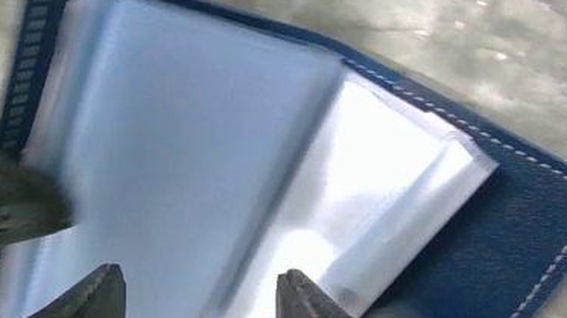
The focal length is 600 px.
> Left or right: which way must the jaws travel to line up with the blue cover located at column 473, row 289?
Right.
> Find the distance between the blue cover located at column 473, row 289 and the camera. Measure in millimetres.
156 millimetres.
